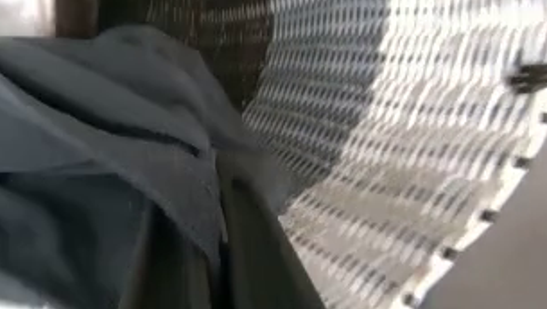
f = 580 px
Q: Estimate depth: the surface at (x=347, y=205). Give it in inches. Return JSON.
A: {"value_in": 17.3}
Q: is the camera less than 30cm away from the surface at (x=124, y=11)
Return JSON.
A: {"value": false}
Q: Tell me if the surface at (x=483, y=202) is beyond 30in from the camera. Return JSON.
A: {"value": false}
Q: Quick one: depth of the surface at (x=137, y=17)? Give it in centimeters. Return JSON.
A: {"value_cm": 65.8}
